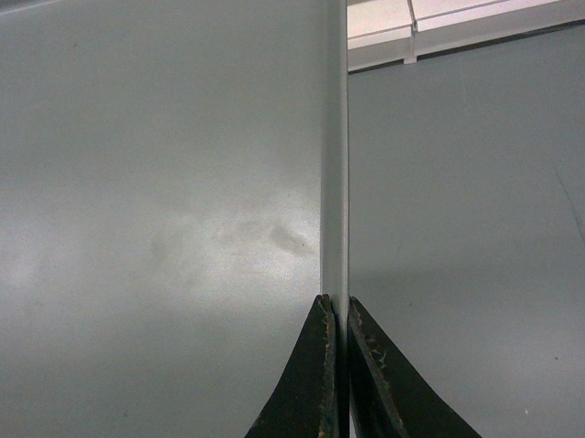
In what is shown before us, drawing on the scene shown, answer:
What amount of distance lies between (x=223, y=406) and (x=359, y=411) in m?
0.051

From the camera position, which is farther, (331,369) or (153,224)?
(153,224)

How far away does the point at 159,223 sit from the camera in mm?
123

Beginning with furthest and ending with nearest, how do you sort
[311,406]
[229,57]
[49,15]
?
[49,15] > [229,57] > [311,406]

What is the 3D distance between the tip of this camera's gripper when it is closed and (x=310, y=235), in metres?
0.023

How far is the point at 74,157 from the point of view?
5.65 inches

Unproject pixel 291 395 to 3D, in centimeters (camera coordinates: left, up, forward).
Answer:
(0.1, -3.0, 6.4)

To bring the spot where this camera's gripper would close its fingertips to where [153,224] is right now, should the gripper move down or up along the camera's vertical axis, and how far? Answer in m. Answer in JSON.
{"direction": "up", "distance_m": 0.023}

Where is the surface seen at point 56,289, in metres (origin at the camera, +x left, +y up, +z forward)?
(0.086, -0.023, 0.129)

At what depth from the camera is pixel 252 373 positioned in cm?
11.1

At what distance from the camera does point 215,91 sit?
138 mm

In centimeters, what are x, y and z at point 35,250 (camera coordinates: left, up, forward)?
(10.0, -0.9, 13.9)

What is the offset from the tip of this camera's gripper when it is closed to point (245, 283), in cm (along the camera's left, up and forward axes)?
(2.5, 0.5, 1.0)

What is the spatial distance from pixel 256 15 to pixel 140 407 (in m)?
0.150

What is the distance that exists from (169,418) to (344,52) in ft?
0.423

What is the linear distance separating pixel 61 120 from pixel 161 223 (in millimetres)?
77

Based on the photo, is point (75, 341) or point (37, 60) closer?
point (75, 341)

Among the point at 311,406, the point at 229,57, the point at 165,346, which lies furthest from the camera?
the point at 229,57

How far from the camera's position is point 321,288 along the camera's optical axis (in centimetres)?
10.9

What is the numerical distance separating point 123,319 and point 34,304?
0.139ft

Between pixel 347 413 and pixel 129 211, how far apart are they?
0.313 feet

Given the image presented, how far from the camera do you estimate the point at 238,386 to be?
11.1 centimetres

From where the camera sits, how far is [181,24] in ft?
0.507

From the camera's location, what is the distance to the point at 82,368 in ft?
0.387

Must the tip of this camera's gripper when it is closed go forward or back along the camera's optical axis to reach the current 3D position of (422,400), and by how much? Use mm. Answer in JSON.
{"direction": "back", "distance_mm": 37}

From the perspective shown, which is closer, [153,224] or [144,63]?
[153,224]

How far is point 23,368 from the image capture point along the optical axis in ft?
0.416
